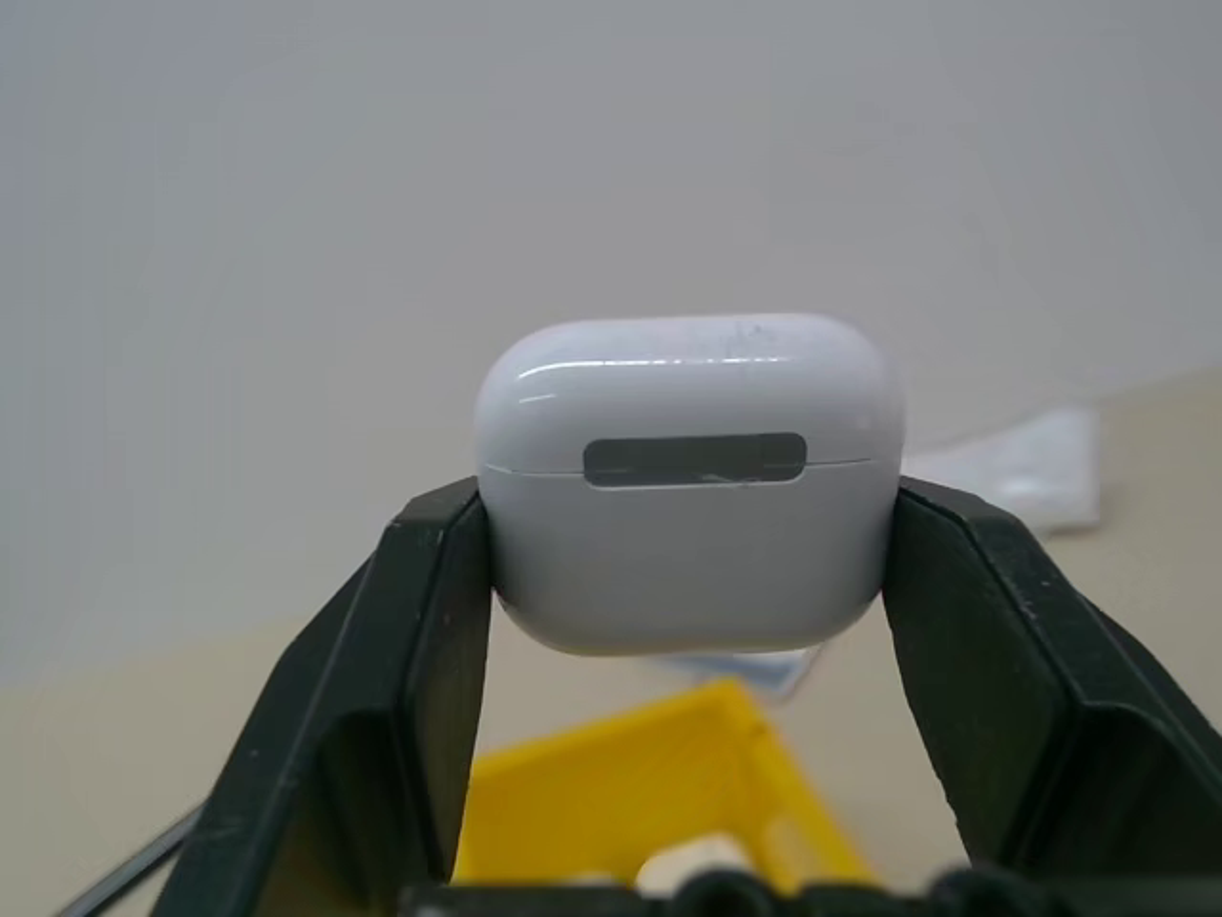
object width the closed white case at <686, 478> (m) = 0.047
